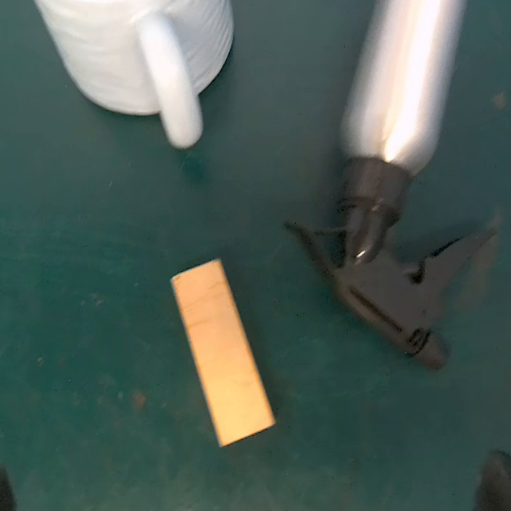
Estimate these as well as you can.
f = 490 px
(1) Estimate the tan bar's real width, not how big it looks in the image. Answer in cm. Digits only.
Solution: 2.6
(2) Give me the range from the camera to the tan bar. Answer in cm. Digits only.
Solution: 22.5
